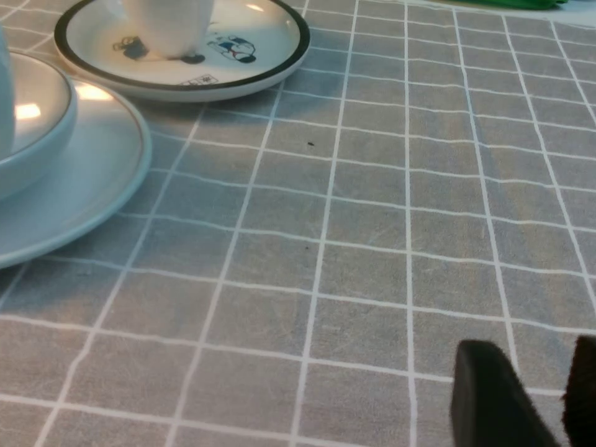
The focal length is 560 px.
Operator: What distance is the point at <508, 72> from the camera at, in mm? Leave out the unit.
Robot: 454
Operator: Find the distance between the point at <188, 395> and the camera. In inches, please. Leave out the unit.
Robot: 9.3
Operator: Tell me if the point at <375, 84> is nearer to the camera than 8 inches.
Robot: No.
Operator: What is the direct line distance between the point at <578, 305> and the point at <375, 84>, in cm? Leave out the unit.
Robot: 22.4
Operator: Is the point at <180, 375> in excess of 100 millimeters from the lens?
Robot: Yes.
